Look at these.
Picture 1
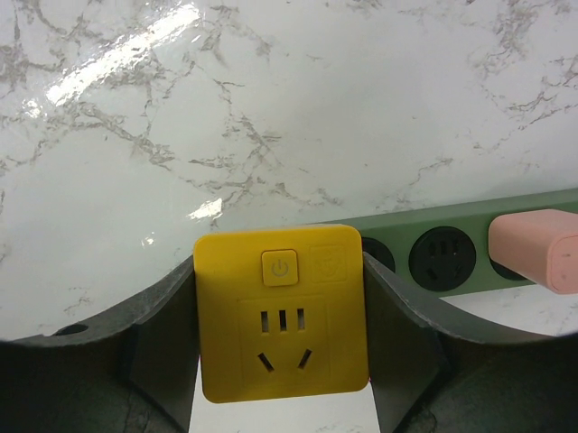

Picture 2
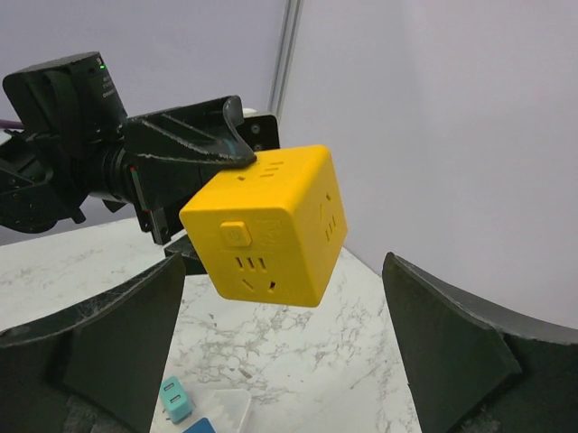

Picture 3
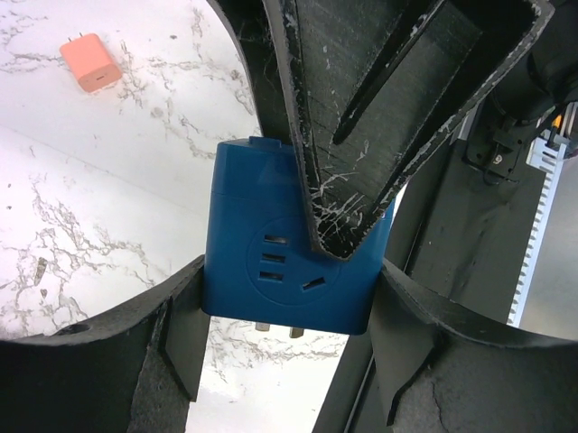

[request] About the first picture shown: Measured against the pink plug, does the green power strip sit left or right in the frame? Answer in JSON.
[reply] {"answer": "left"}
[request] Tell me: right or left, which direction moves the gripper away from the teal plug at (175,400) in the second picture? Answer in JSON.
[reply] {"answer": "right"}
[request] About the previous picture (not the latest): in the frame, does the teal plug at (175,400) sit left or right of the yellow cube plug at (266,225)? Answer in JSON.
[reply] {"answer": "left"}
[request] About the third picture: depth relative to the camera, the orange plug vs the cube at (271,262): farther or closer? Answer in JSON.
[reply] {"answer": "farther"}
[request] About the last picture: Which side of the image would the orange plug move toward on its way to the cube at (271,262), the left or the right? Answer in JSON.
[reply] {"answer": "right"}
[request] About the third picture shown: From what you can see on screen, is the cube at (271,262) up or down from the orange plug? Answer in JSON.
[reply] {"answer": "down"}
